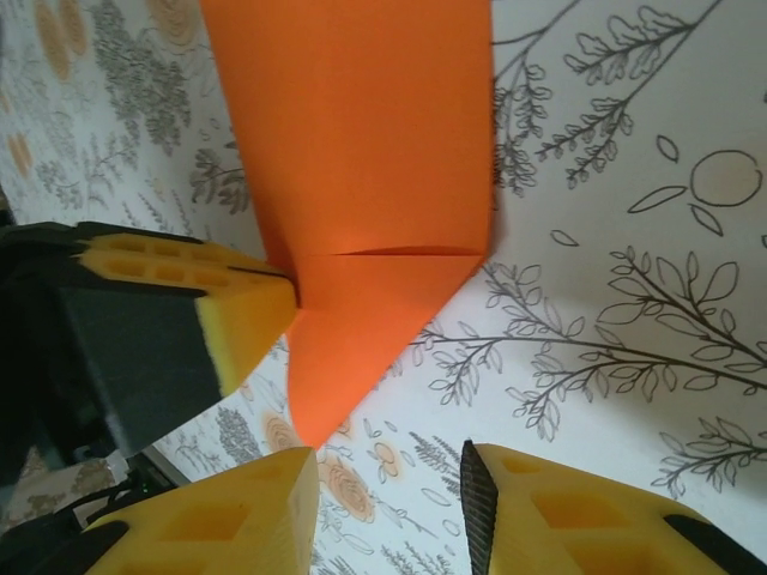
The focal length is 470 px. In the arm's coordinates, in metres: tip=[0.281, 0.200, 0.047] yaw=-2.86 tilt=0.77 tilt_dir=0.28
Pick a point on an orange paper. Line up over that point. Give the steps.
Orange paper: pixel (357, 98)
Where the gripper would land: (493, 382)
Gap right in the picture ≈ -0.042 m
Gap up in the picture ≈ 0.065 m
Picture right, in the arm's axes = (cos(yaw), sin(yaw)) = (cos(-2.86), sin(-2.86)) = (-0.961, -0.278)
Picture up, in the arm's axes = (-sin(yaw), cos(yaw)) = (0.278, -0.961)
Move = gap right · picture right + gap up · picture up = -0.042 · (-0.961, -0.278) + 0.065 · (0.278, -0.961) = (0.058, -0.051) m
Goal = tip + move = (0.281, 0.200) + (0.058, -0.051) = (0.339, 0.149) m
Length of the move = √(0.058² + (-0.051)²) = 0.077 m
Lined up before the move (within 0.02 m)? 0.077 ≥ 0.02, so no
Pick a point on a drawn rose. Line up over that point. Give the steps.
Drawn rose: pixel (52, 38)
Where the gripper would land: (493, 382)
Gap right in the picture ≈ -0.277 m
Gap up in the picture ≈ 0.090 m
Picture right, in the arm's axes = (cos(yaw), sin(yaw)) = (cos(-2.86), sin(-2.86)) = (-0.961, -0.278)
Picture up, in the arm's axes = (-sin(yaw), cos(yaw)) = (0.278, -0.961)
Move = gap right · picture right + gap up · picture up = -0.277 · (-0.961, -0.278) + 0.090 · (0.278, -0.961) = (0.291, -0.009) m
Goal = tip + move = (0.281, 0.200) + (0.291, -0.009) = (0.572, 0.191) m
Length of the move = √(0.291² + (-0.009)²) = 0.291 m
Lined up before the move (within 0.02 m)? 0.291 ≥ 0.02, so no
